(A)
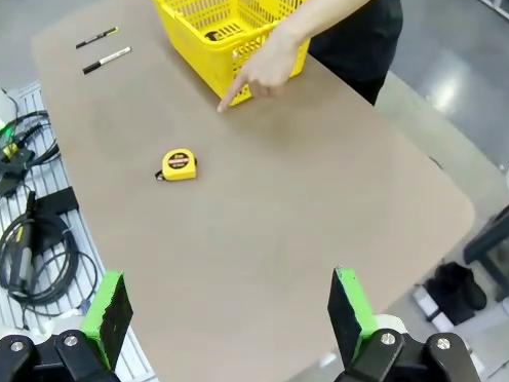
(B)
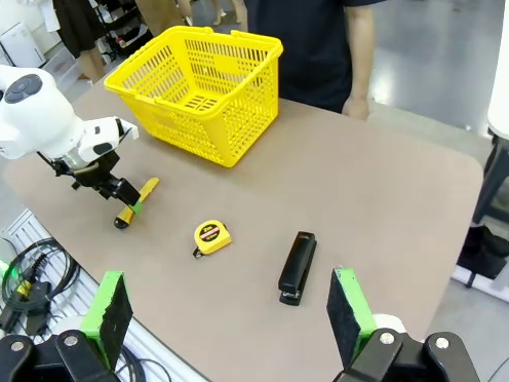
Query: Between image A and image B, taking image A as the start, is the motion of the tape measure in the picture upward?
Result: no
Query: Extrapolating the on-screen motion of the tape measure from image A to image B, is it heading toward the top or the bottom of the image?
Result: the bottom
